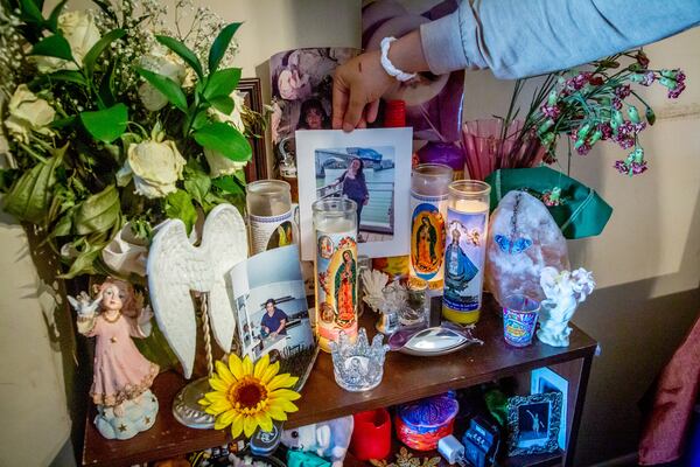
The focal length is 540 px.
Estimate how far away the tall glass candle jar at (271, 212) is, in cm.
101.7
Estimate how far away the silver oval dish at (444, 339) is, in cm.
101.3
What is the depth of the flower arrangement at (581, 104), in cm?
99.6
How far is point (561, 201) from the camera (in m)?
1.099
